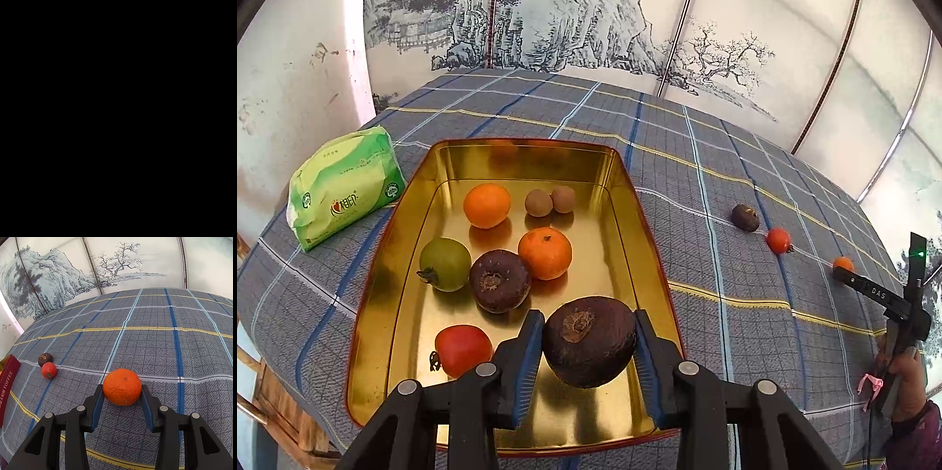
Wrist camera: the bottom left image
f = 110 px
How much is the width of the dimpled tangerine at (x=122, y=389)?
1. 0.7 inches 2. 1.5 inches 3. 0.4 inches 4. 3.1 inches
2.
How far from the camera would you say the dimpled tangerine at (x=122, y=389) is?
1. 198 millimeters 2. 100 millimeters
2.
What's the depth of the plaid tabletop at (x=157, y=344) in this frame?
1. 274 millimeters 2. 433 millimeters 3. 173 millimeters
3.
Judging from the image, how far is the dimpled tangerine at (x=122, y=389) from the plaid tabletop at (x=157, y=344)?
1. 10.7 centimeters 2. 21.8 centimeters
1.
